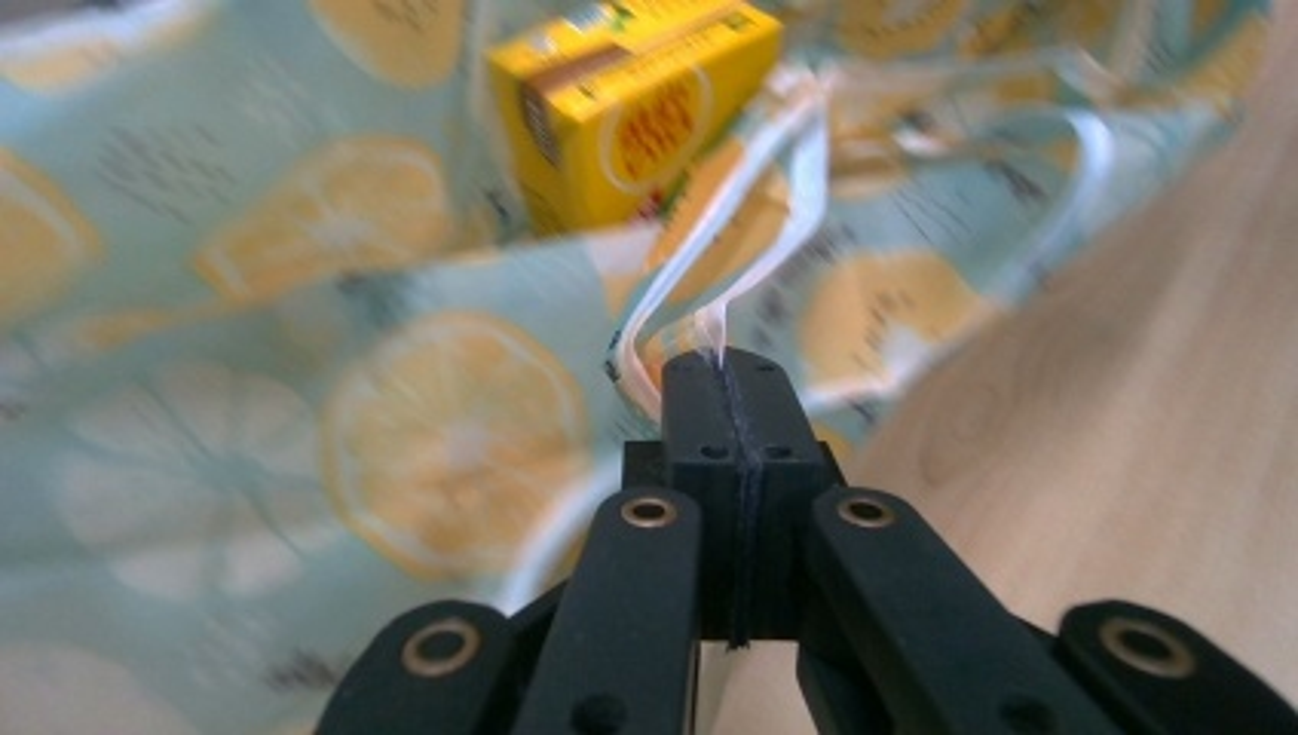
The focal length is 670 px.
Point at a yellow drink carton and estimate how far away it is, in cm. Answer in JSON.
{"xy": [622, 84], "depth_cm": 15.2}
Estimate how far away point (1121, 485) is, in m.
0.20
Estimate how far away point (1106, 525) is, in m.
0.19
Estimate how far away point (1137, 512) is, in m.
0.20
